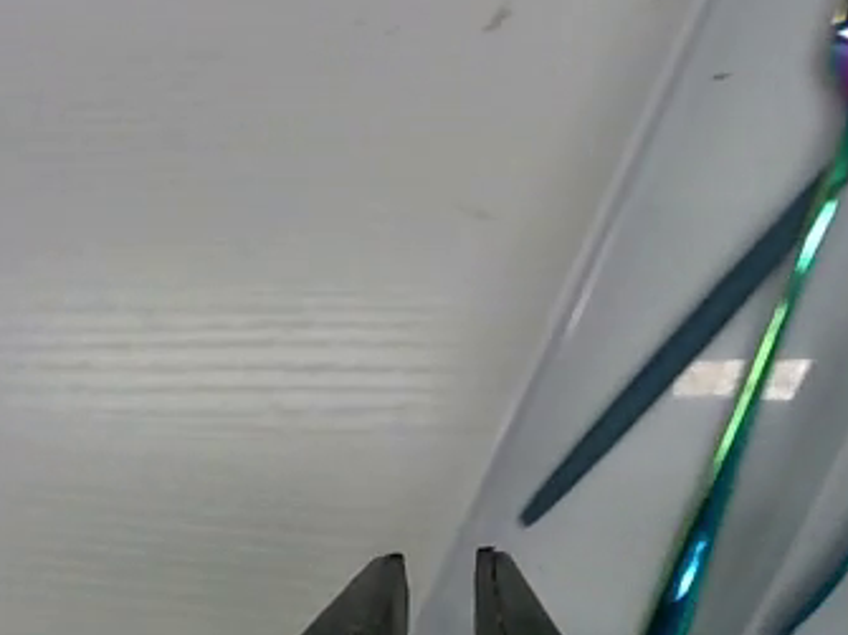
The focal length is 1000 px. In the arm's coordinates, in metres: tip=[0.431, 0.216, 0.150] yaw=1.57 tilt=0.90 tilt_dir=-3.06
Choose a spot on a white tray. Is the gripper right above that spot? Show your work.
White tray: pixel (636, 264)
Going straight down, the gripper lands at: (502, 530)
Offset right in the image ~ 0.036 m
Offset up in the image ~ 0.068 m
Image right, in the arm's axes = (cos(yaw), sin(yaw)) = (cos(1.57), sin(1.57)) = (0.001, 1.000)
Image up, in the arm's axes = (-sin(yaw), cos(yaw)) = (-1.000, 0.001)
Move = offset right * image right + offset up * image up = 0.036 * (0.001, 1.000) + 0.068 * (-1.000, 0.001) = (-0.068, 0.036) m
New position = tip + move = (0.431, 0.216) + (-0.068, 0.036) = (0.363, 0.252) m
Distance to move = sqrt((-0.068)**2 + 0.036**2) = 0.077 m
Lined up (within 0.02 m)? 0.077 >= 0.02, so no
